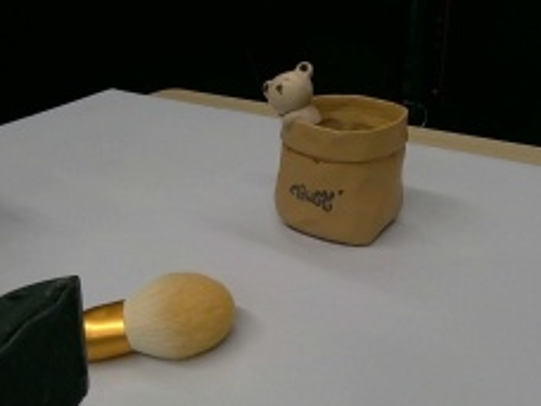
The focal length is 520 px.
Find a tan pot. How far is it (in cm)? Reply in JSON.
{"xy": [340, 172], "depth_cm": 30.4}
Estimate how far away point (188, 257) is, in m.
0.33
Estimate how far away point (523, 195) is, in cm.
37.1
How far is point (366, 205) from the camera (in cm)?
31.6
